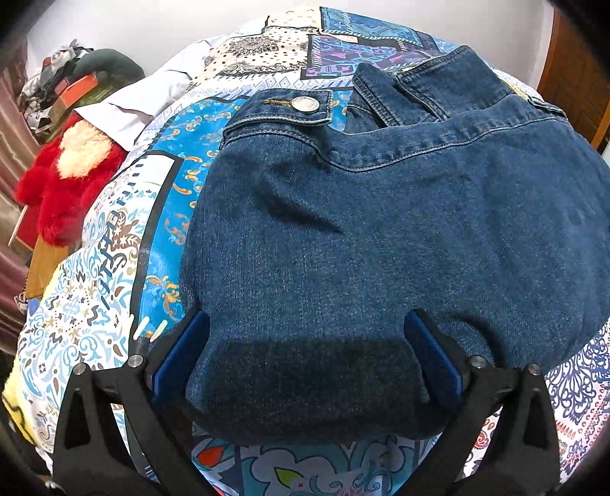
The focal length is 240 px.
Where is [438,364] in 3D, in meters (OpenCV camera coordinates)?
(0.048, 0.042, 0.065)

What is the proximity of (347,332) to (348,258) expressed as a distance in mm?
38

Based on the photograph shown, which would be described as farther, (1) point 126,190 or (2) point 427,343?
(1) point 126,190

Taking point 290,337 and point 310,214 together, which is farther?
point 310,214

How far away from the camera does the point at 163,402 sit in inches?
2.02

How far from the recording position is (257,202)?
12.5 cm

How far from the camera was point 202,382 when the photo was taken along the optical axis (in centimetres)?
8.8

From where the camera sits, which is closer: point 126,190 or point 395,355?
point 395,355

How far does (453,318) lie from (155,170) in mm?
221

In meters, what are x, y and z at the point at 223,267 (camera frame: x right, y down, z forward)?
(-0.041, 0.011, 0.113)

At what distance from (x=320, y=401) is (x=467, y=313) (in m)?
0.088

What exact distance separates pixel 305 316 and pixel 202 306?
5.1 centimetres

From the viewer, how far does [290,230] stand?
0.405 feet

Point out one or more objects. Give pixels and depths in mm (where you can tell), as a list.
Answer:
- brown wooden door (572, 76)
- red plush toy (64, 183)
- dark blue denim jacket (381, 237)
- white cloth (144, 102): 276 mm
- patchwork bedspread (114, 248): 112 mm
- metal button (304, 103)

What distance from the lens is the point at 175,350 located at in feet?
0.228

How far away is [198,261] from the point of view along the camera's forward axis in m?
0.114

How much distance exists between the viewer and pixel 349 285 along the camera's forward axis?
0.368 feet

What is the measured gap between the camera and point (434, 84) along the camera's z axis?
6.91 inches
